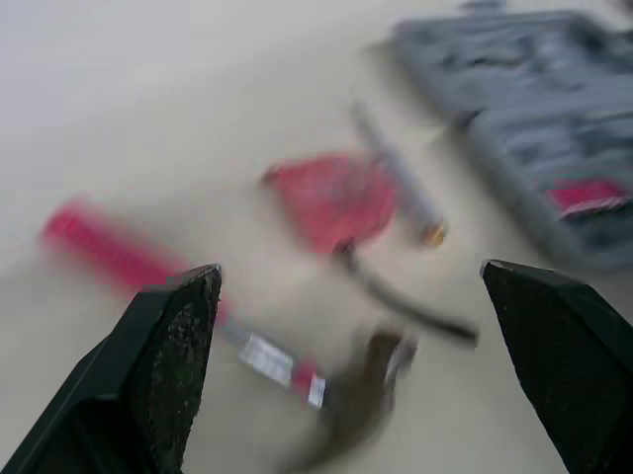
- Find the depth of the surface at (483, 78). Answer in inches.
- 11.1 inches.
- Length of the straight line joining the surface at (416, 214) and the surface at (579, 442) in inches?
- 5.5 inches.
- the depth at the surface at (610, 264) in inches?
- 7.5 inches.
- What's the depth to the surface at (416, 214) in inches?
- 7.8 inches.
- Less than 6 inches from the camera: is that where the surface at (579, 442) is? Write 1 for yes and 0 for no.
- 1
